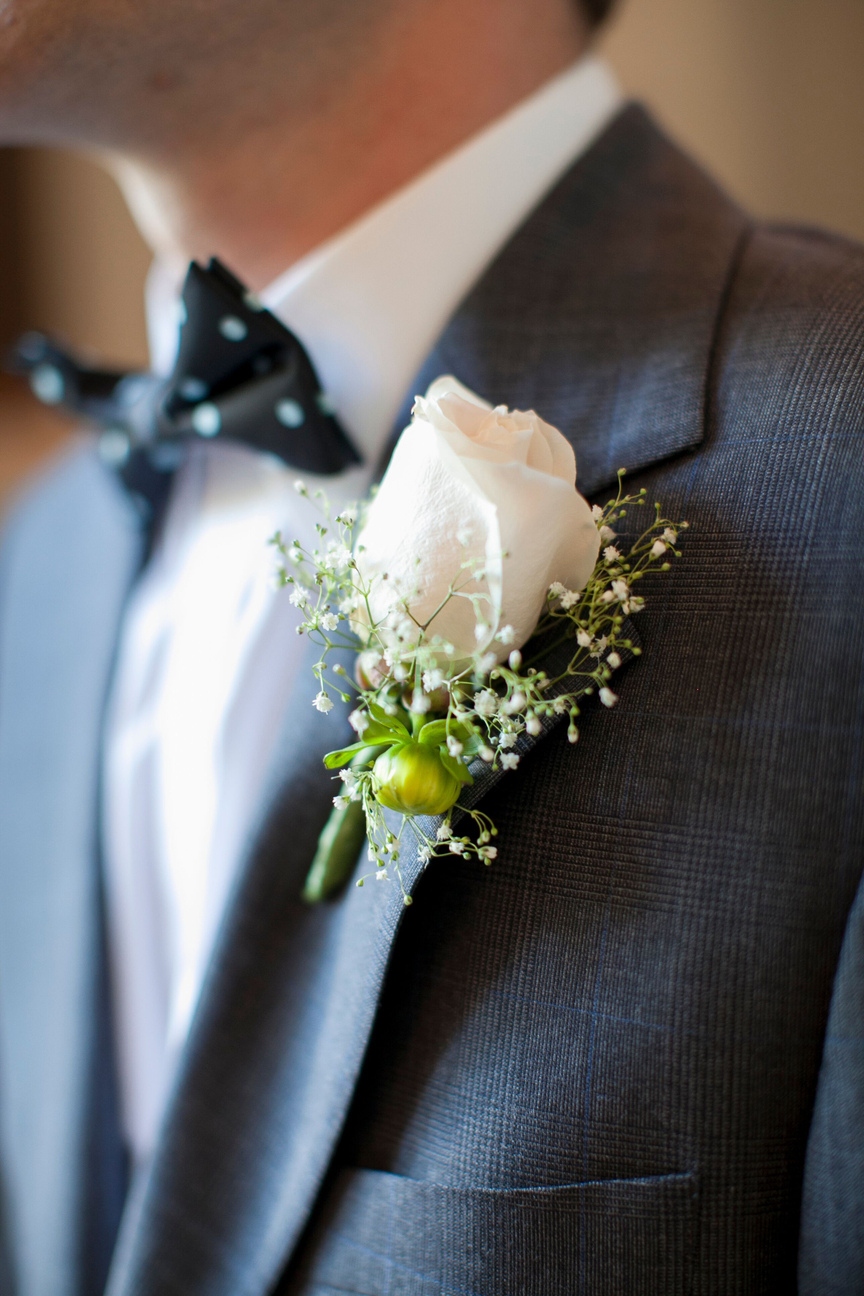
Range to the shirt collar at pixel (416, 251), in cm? Roughly 25.3 centimeters.
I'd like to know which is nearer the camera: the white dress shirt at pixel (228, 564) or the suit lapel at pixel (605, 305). That would be the suit lapel.
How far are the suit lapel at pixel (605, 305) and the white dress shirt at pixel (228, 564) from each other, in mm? 128 millimeters or so.
